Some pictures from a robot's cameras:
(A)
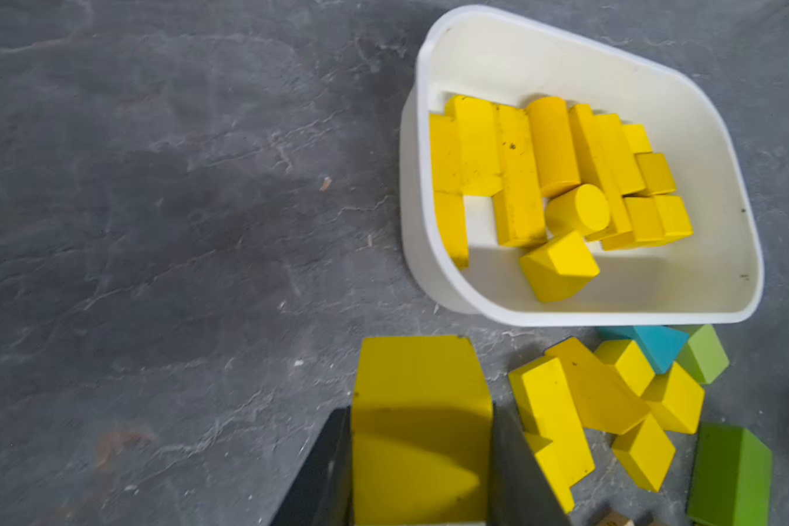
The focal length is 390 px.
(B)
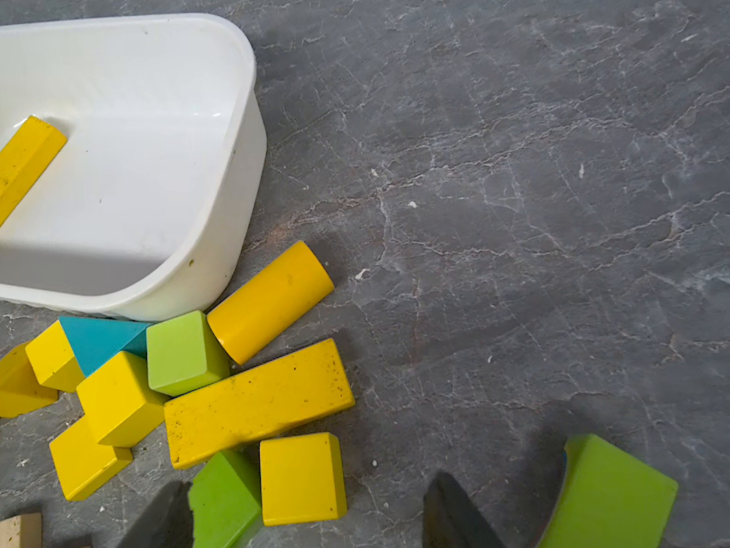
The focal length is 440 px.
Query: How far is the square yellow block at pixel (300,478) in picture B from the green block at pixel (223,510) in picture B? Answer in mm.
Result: approximately 35 millimetres
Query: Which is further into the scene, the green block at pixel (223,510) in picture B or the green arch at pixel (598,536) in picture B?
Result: the green block
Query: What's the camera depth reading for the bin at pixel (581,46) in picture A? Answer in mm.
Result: approximately 245 millimetres
